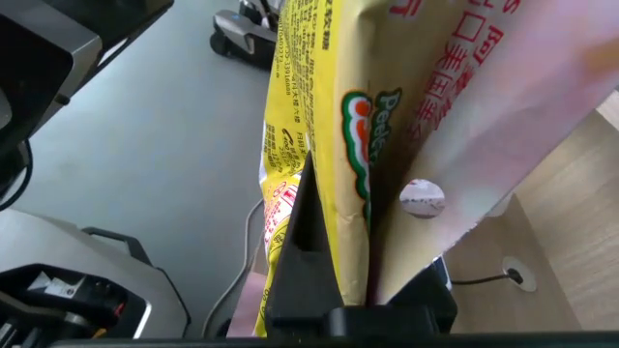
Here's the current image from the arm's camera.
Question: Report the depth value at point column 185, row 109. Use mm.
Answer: I'd say 1502 millimeters.

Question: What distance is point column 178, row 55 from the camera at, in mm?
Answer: Roughly 1756 millimeters from the viewpoint.

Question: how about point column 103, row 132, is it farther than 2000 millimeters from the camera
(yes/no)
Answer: No.

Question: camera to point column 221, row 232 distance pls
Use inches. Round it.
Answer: Looks like 46 inches.

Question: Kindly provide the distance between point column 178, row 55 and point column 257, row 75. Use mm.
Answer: ~458 millimeters

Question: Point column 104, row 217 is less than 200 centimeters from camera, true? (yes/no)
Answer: Yes.

